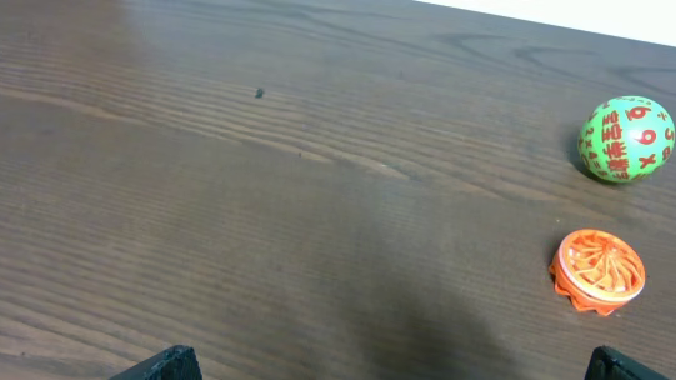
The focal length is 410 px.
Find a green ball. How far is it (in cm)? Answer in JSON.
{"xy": [625, 143], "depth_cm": 29.1}
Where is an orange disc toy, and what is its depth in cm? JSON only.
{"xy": [597, 270], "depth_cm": 24.2}
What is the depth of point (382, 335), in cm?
22.9
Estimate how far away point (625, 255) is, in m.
0.249
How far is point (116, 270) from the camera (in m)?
0.241
